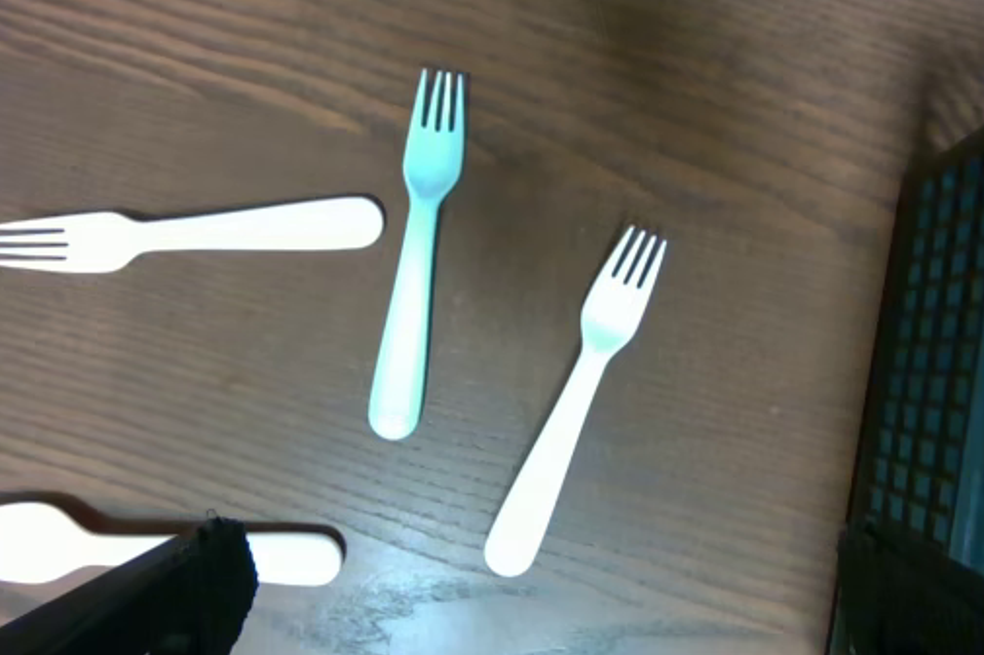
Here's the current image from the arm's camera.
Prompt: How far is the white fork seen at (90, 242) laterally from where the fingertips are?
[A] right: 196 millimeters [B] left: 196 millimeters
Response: [B] left: 196 millimeters

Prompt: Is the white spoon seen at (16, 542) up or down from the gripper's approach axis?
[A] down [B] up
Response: [A] down

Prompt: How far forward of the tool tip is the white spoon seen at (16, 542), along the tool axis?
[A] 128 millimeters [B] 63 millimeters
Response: [A] 128 millimeters

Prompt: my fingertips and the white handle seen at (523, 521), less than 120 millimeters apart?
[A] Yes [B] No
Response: [B] No

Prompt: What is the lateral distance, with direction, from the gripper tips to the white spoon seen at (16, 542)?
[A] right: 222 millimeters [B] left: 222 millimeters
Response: [B] left: 222 millimeters

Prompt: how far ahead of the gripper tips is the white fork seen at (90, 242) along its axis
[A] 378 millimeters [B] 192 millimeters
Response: [B] 192 millimeters

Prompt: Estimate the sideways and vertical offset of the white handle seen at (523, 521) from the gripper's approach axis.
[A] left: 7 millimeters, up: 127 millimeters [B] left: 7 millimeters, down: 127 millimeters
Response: [B] left: 7 millimeters, down: 127 millimeters

